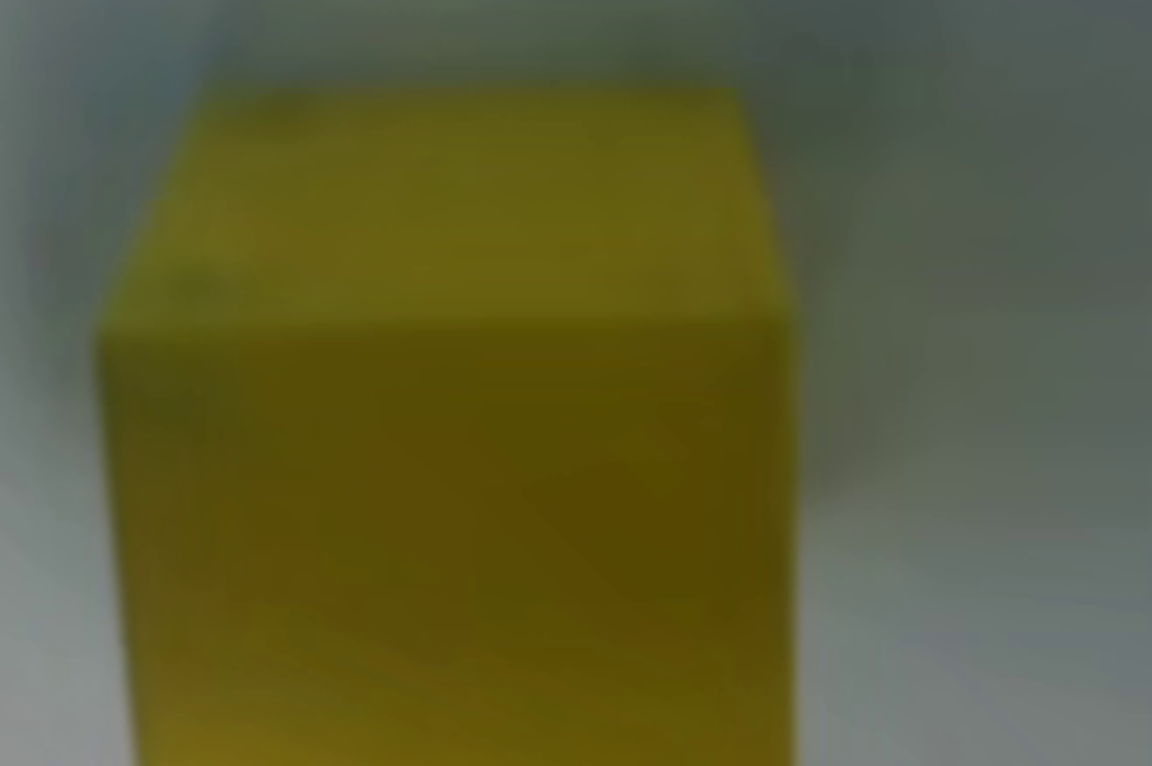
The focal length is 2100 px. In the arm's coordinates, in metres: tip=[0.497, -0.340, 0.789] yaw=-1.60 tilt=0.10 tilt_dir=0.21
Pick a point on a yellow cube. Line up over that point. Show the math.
Yellow cube: at (460, 480)
Where the gripper would land: (550, 679)
Offset right in the image ≈ -0.005 m
Offset up in the image ≈ 0.012 m
Image right, in the arm's axes = (cos(yaw), sin(yaw)) = (cos(-1.60), sin(-1.60)) = (-0.029, -1.000)
Image up, in the arm's axes = (-sin(yaw), cos(yaw)) = (1.000, -0.029)
Move = offset right × image right + offset up × image up = -0.005 × (-0.029, -1.000) + 0.012 × (1.000, -0.029) = (0.012, 0.005) m
Goal = tip + move = (0.497, -0.340) + (0.012, 0.005) = (0.509, -0.335) m
Distance to move = √(0.012² + 0.005²) = 0.013 m
Lined up to begin with (within 0.02 m)? 0.013 < 0.02, so yes
